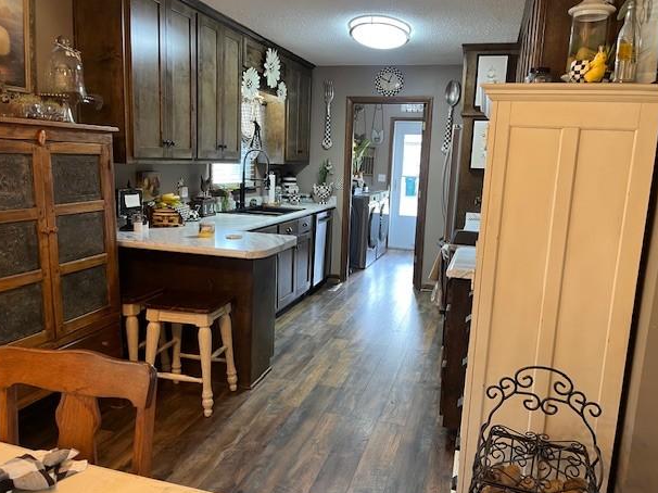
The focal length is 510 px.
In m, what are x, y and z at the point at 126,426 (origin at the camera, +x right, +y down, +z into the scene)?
(-1.03, 0.91, 2.59)

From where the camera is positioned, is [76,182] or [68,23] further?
[68,23]

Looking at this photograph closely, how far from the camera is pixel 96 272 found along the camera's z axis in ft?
8.57

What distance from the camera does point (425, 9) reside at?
3.33 m

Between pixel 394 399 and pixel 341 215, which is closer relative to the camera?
pixel 394 399

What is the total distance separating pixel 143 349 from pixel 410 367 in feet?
5.66

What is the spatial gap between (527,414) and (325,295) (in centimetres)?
360

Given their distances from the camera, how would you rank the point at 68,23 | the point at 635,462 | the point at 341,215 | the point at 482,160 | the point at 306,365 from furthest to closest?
the point at 341,215
the point at 482,160
the point at 306,365
the point at 68,23
the point at 635,462

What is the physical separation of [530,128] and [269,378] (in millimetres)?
2274

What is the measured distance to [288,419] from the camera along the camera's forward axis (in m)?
2.71

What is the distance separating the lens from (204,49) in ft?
11.7

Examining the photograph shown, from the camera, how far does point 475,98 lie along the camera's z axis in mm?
4282

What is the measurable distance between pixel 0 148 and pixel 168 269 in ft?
3.97

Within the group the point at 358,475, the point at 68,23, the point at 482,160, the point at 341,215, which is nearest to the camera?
the point at 358,475

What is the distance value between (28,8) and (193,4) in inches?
42.4

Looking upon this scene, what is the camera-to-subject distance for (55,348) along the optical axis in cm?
237

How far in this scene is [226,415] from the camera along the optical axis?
2.74 metres

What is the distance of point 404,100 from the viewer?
5.25 m

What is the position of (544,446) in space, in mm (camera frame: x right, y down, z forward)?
(646, 600, 1512)

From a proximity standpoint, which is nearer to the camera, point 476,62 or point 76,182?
point 76,182

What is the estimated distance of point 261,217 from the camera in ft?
13.7

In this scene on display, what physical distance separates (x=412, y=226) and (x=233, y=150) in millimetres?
4579

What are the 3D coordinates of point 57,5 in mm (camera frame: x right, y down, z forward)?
(-1497, -1325, 2805)
